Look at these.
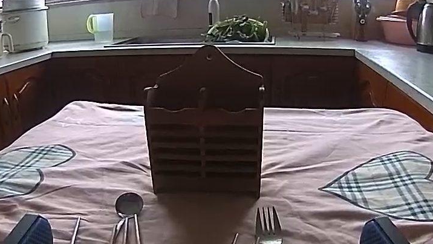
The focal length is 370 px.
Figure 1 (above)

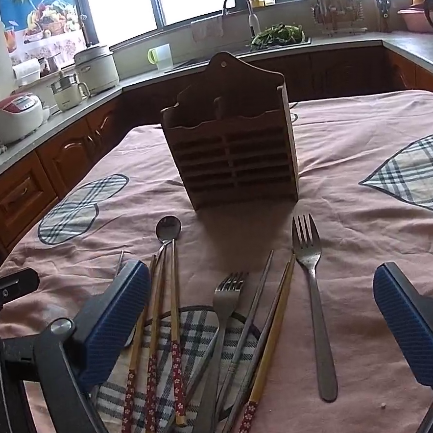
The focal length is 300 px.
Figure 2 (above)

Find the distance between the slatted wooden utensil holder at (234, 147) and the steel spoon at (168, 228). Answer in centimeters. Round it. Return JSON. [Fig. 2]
{"estimate_cm": 13}

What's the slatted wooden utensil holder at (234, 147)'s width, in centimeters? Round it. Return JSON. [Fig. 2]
{"estimate_cm": 15}

